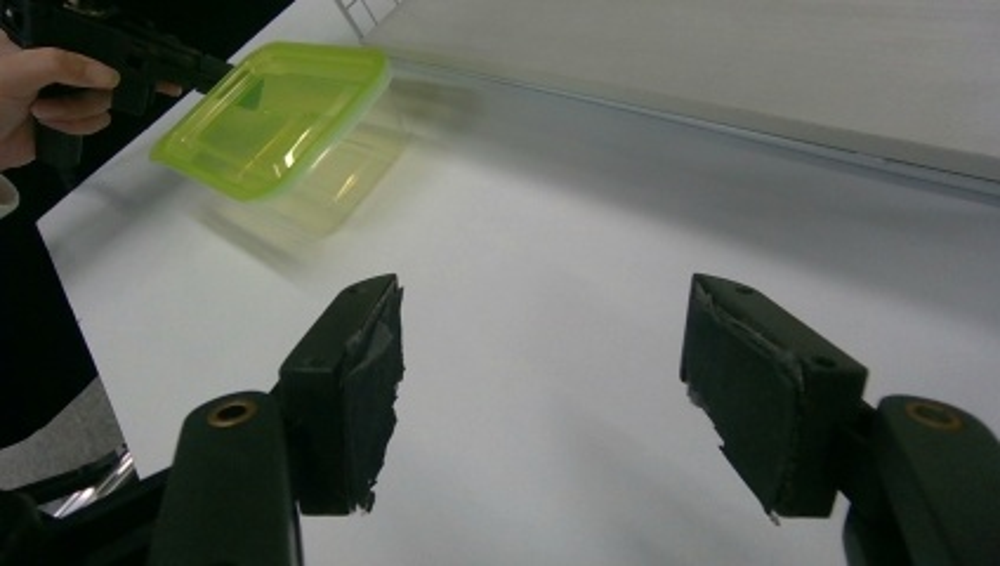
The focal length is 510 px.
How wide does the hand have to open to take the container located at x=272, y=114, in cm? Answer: About 11.1 centimetres across.
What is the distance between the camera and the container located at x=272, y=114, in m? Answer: Around 0.300 metres.
